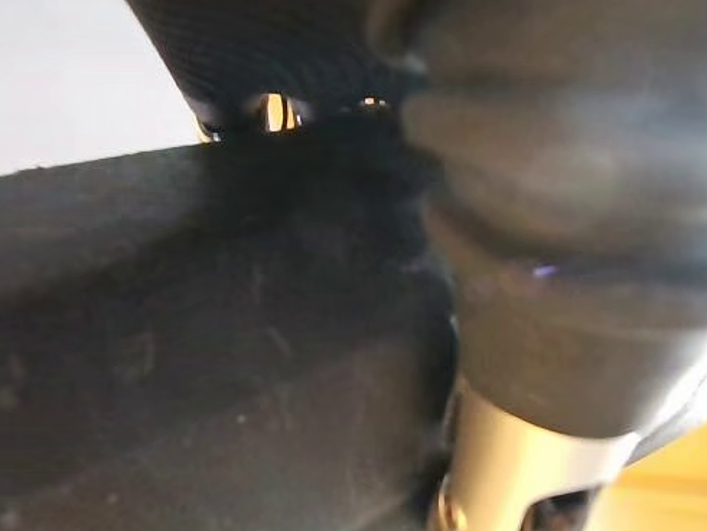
Prompt: Compute the depth of pixel (531,411) in camera coordinates. Use centimeters. A rough figure will do. Number only.
Response: 6

Prompt: Tell me how far it is between pixel (531,411) and pixel (160,303). Use centimeters. A rough figure will do. Number only.
Response: 6

Prompt: How far away from the viewer does pixel (160,303) sit (centimeters)? A rough figure will do. Number only.
Response: 7

Prompt: What's the distance from my viewpoint to pixel (538,445) (centimeters)? A rough figure will do. Number only.
Response: 6

Prompt: How far is pixel (126,391) away from pixel (279,12) (centimeters)? A rough figure will do. Number only.
Response: 6

Prompt: Pixel (168,6) is how far from the camera (centimeters)? A rough figure will do. Number only.
Response: 7

